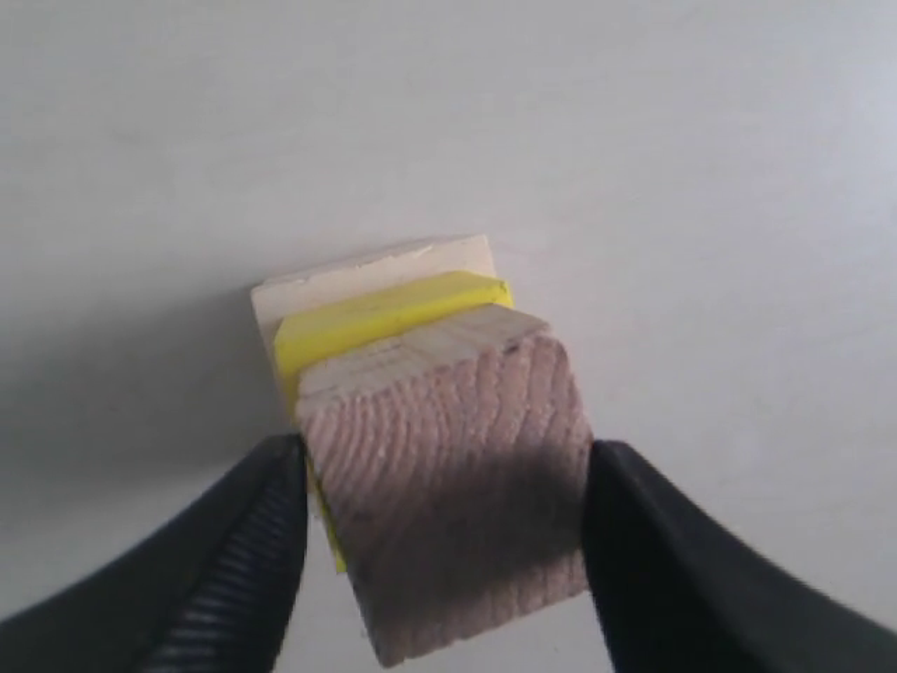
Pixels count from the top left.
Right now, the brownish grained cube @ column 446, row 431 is 10 millimeters from the gripper tips.
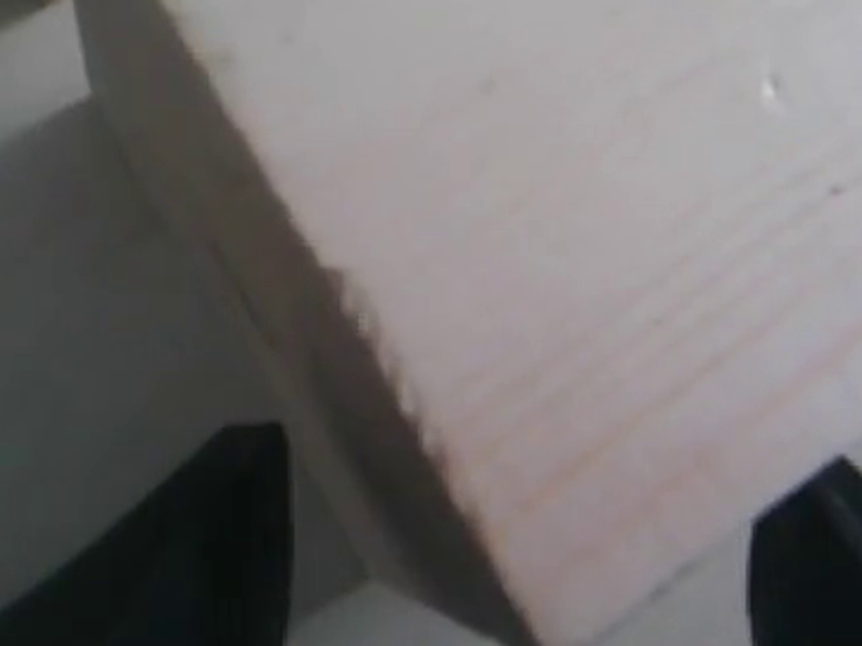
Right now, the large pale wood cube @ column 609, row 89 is 49 millimeters from the gripper tips.
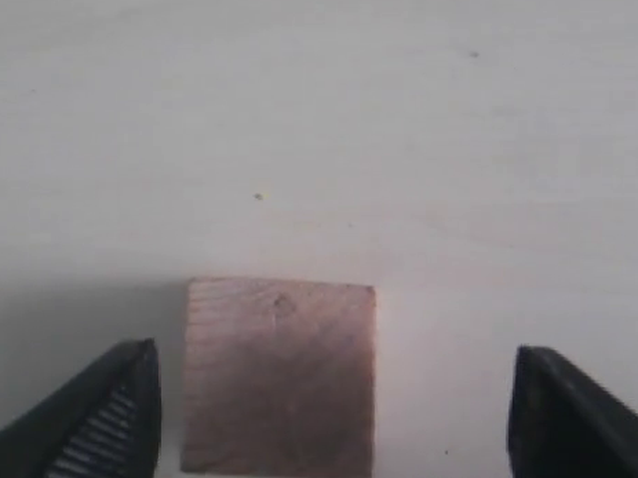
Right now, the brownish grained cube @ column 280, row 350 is 19 millimeters from the gripper tips.
